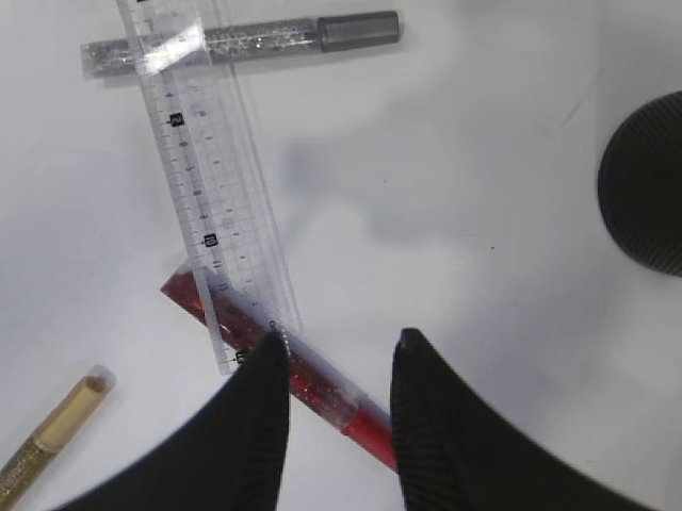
- What left/right and up/down correction puts the silver glue pen at (x=236, y=39) dead ahead of the jaws? A rough figure will do.
- Left by 4 centimetres / up by 6 centimetres
- Are my fingertips within 40 centimetres of the gold glue pen at (x=48, y=441)?
- Yes
- What left-right shift would put the TCP in line with the black pen holder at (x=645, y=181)? A rough figure will do.
- Right by 13 centimetres
- to get to the red glue pen at (x=321, y=389), which way does the gripper go and how far on each axis
A rough figure will do.
- Left by 1 centimetre / down by 8 centimetres / forward by 8 centimetres
- How much further along its pointing direction must the tool tip go to reach the level of the silver glue pen at (x=236, y=39)? A rough figure will do.
- 12 centimetres
